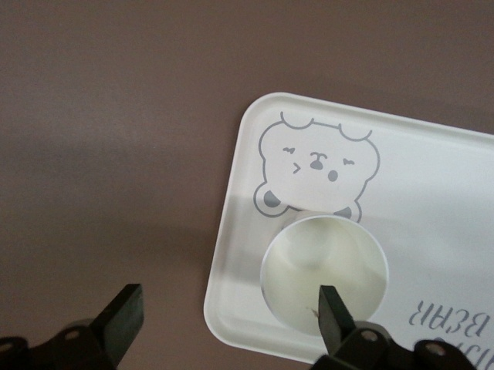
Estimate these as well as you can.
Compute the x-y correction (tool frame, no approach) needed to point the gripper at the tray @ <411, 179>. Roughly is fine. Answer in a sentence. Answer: To aim the arm at the tray @ <411, 179>, jog it 0.15 meters right and 0.06 meters up.
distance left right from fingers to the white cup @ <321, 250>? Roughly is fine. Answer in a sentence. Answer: Relative to the jaws, the side-to-side position of the white cup @ <321, 250> is 0.07 meters right.
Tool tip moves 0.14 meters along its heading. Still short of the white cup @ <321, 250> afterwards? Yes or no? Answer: no
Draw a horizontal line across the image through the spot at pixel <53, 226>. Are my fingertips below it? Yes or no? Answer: Yes.
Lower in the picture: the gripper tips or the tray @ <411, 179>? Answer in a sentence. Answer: The gripper tips are lower in the picture.
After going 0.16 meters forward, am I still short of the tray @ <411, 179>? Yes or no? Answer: no
